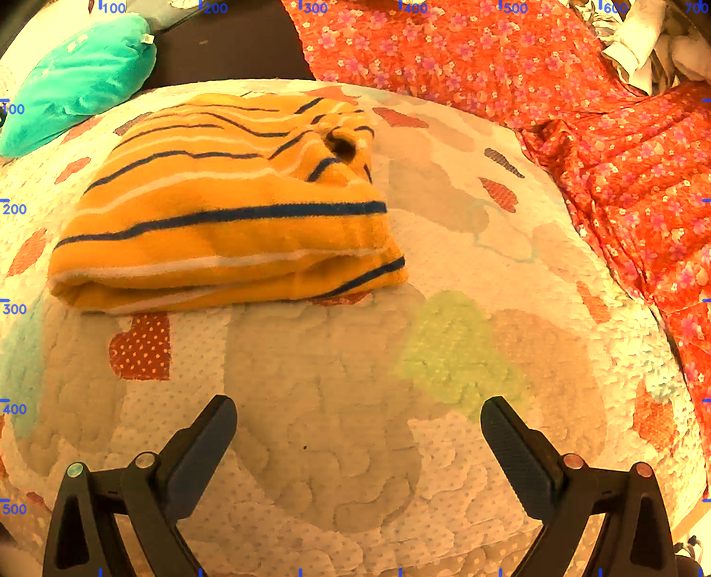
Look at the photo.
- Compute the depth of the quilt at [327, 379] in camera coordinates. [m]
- About 0.137 m.
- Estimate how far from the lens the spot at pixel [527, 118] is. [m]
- Depth: 0.468 m.
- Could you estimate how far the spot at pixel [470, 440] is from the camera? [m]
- Approximately 0.130 m.
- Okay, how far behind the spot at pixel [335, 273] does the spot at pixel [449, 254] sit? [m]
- About 0.068 m.
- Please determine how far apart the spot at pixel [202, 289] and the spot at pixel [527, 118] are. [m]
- It comes to 0.659 m.
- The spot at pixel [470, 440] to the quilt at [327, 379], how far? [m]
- Roughly 0.082 m.
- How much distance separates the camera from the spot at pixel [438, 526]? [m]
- 0.100 m from the camera.
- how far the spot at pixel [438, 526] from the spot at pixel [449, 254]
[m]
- Straight line: 0.189 m.
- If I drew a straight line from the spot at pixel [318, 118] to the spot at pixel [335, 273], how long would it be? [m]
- Estimated: 0.129 m.
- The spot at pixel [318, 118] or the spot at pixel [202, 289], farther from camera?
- It's the spot at pixel [318, 118].
